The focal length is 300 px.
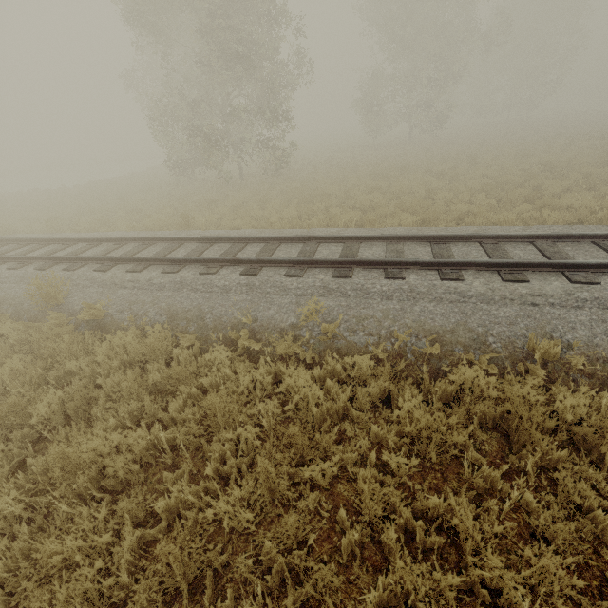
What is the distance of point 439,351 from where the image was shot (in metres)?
4.47

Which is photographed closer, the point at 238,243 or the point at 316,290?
the point at 316,290

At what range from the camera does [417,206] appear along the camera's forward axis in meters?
10.8

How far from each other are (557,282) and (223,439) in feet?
20.5

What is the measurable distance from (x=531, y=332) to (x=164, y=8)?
21086 millimetres

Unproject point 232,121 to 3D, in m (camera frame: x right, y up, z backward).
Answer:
(-4.00, 10.19, -16.94)

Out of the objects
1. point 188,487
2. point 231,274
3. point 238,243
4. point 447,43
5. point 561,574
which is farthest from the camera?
point 447,43

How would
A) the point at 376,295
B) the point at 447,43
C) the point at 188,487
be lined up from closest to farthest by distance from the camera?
the point at 188,487 → the point at 376,295 → the point at 447,43

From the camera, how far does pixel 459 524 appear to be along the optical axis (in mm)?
2746

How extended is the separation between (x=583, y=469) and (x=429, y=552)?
2026 mm

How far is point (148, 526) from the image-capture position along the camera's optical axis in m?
3.35

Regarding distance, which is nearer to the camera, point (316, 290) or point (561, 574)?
point (561, 574)

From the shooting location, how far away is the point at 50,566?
9.48ft

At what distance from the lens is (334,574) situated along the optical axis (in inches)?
113

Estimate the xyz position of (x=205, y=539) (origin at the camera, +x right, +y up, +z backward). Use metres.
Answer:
(-0.95, -2.26, -2.93)

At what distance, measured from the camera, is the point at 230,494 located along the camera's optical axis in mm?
3381

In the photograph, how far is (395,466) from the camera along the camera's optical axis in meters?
3.43

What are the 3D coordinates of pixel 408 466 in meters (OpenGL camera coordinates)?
(1.18, -1.83, -3.41)

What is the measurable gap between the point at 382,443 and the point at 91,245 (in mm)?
10743

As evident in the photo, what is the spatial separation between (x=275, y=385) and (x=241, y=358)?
813 mm

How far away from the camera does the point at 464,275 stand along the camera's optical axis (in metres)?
6.08

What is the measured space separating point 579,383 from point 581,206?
8868mm

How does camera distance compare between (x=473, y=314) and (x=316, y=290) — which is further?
(x=316, y=290)
